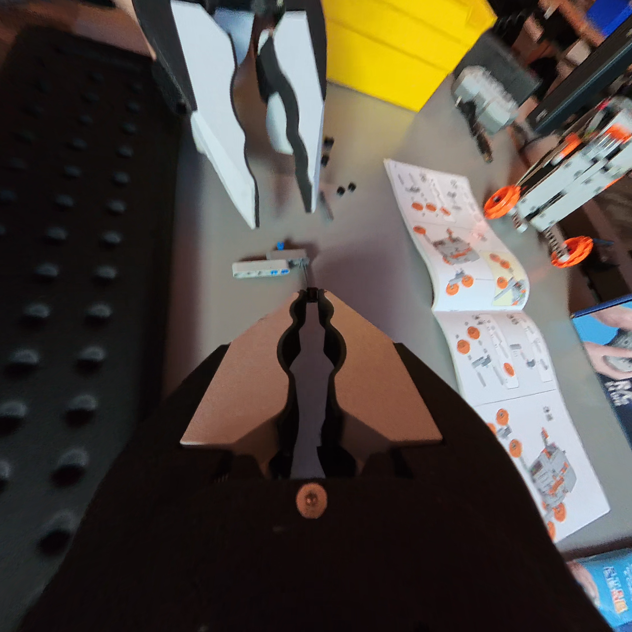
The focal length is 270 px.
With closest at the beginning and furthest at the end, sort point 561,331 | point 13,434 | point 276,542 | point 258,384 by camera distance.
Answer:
point 276,542 < point 258,384 < point 13,434 < point 561,331

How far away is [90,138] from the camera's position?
16.2cm

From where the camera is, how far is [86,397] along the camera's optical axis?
116mm

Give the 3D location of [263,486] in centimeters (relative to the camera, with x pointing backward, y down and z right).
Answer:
(-5.2, 3.4, -1.0)

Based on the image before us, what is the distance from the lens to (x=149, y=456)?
0.201 ft

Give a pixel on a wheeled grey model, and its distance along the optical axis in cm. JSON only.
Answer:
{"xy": [564, 177], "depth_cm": 30.3}

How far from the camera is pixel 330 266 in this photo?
8.57 inches

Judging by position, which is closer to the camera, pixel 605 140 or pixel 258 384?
pixel 258 384

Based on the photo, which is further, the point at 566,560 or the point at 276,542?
the point at 566,560

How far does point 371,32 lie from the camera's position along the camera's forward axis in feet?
0.905

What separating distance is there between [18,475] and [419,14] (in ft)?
1.484

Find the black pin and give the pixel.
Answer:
(311, 293)

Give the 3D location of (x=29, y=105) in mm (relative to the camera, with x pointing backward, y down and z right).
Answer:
(-157, -125, -169)

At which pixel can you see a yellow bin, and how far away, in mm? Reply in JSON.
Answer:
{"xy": [393, 44], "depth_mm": 288}

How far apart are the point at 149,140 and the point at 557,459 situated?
15.74 inches

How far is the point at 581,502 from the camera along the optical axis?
21.8 cm

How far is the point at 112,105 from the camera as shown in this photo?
6.94 inches

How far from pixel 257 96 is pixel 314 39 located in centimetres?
13.4

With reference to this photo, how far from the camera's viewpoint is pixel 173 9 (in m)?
0.120
